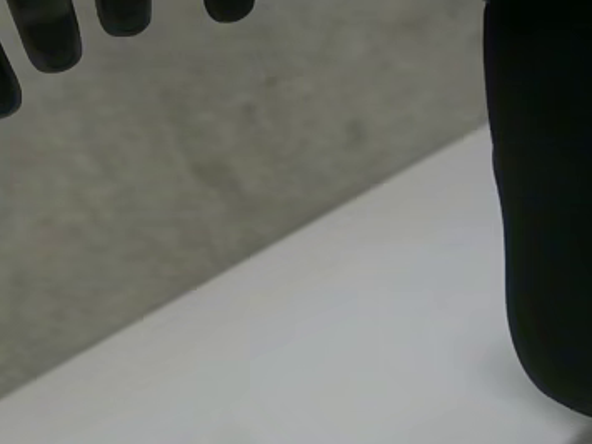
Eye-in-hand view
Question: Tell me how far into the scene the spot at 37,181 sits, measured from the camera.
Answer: approximately 65 cm

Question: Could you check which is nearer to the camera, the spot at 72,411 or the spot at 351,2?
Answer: the spot at 72,411

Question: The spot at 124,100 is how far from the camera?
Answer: approximately 68 cm

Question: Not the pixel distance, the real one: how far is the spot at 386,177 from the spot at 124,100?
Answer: approximately 33 cm

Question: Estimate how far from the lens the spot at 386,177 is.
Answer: approximately 82 cm

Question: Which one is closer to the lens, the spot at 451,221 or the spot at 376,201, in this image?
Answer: the spot at 451,221

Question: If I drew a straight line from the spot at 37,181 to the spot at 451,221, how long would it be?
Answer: approximately 41 cm

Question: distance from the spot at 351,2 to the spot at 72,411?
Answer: approximately 54 cm

